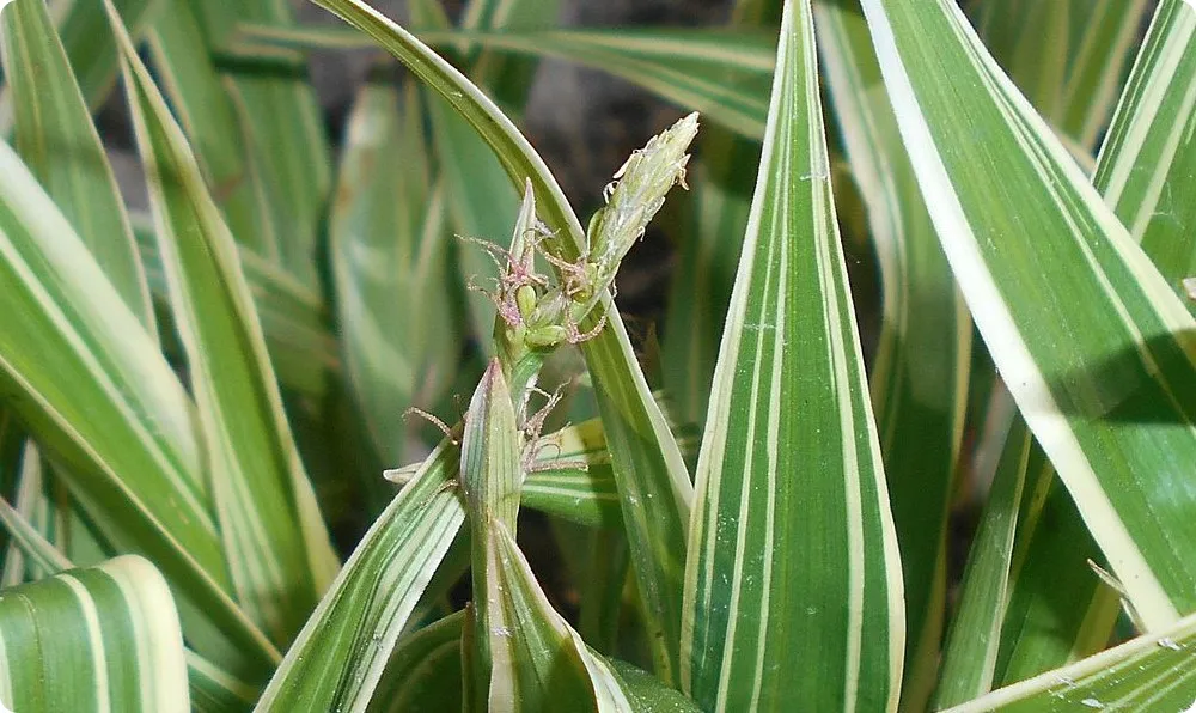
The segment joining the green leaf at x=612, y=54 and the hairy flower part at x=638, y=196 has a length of 8 cm.
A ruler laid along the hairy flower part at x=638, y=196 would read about 2 cm.
